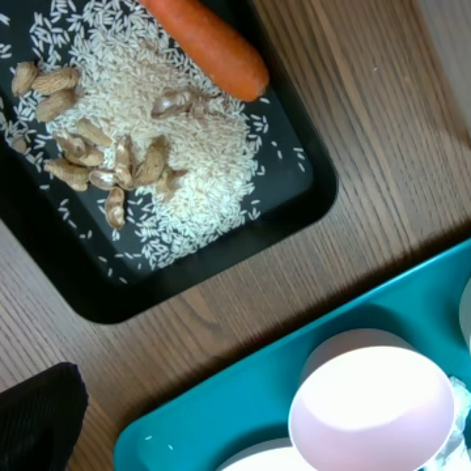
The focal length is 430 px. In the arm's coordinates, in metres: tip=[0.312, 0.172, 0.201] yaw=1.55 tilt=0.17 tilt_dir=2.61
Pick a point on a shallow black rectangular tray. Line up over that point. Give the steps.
Shallow black rectangular tray: at (300, 185)
Spot straight below the gripper: (262, 193)
Offset right in the image ≈ 0.027 m
Offset up in the image ≈ 0.006 m
Image right, in the arm's axes = (cos(yaw), sin(yaw)) = (cos(1.55), sin(1.55)) = (0.021, 1.000)
Image up, in the arm's axes = (-sin(yaw), cos(yaw)) = (-1.000, 0.021)
Move = offset right × image right + offset up × image up = 0.027 × (0.021, 1.000) + 0.006 × (-1.000, 0.021) = (-0.005, 0.027) m
Goal = tip + move = (0.312, 0.172) + (-0.005, 0.027) = (0.307, 0.199) m
Distance to move = √((-0.005)² + 0.027²) = 0.027 m
Lined up to begin with (within 0.02 m)? 0.027 ≥ 0.02, so no
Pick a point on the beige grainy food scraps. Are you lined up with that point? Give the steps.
Beige grainy food scraps: at (118, 145)
Spot straight below the gripper: (262, 193)
Offset right in the image ≈ -0.090 m
Offset up in the image ≈ 0.033 m
Image right, in the arm's axes = (cos(yaw), sin(yaw)) = (cos(1.55), sin(1.55)) = (0.021, 1.000)
Image up, in the arm's axes = (-sin(yaw), cos(yaw)) = (-1.000, 0.021)
Move = offset right × image right + offset up × image up = -0.090 × (0.021, 1.000) + 0.033 × (-1.000, 0.021) = (-0.035, -0.089) m
Goal = tip + move = (0.312, 0.172) + (-0.035, -0.089) = (0.277, 0.083) m
Distance to move = √((-0.035)² + (-0.089)²) = 0.096 m
Lined up (within 0.02 m)? 0.096 ≥ 0.02, so no
